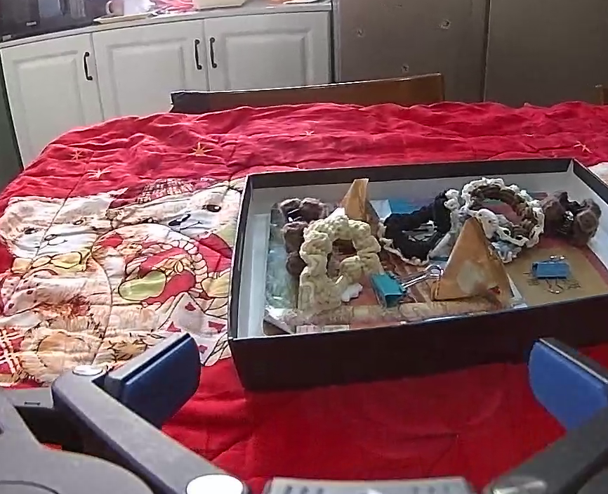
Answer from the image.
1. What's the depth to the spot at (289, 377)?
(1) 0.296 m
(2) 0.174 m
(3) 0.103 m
1
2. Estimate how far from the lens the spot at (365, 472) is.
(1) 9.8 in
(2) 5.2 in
1
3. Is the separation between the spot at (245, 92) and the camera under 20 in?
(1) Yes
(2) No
2
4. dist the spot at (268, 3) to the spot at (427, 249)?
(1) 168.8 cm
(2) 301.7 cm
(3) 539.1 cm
1
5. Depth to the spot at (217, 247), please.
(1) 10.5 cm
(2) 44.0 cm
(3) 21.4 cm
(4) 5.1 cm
2
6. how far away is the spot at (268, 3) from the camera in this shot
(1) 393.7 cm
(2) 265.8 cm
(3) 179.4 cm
3
